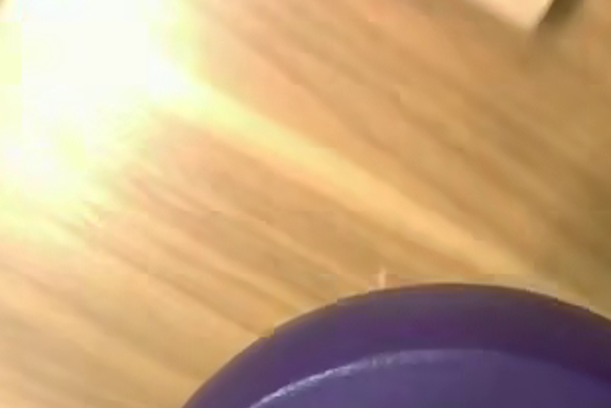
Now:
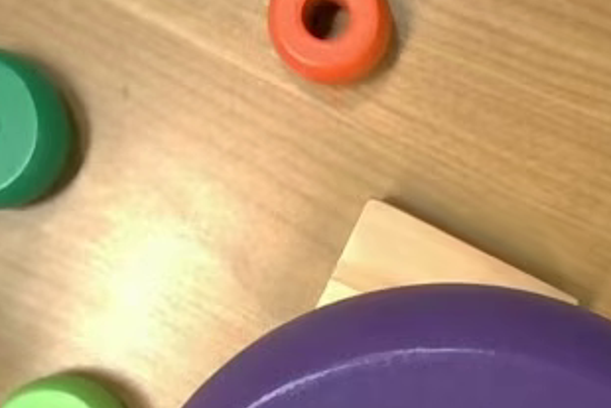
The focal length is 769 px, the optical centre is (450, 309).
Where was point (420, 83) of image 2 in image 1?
out of view
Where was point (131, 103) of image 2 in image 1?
out of view
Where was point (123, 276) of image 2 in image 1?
out of view
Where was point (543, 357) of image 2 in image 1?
moved
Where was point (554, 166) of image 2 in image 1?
out of view
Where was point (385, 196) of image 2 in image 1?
out of view
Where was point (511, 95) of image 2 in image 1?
out of view
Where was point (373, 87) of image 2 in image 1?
out of view
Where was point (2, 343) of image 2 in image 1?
out of view
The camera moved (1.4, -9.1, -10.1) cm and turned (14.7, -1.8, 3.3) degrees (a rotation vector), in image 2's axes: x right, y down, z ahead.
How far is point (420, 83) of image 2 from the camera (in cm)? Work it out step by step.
Match in image 1: out of view, so can't triangulate
Estimated depth ≈ 28.7 cm
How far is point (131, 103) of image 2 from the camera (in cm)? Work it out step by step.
Match in image 1: out of view, so can't triangulate
Estimated depth ≈ 28.9 cm
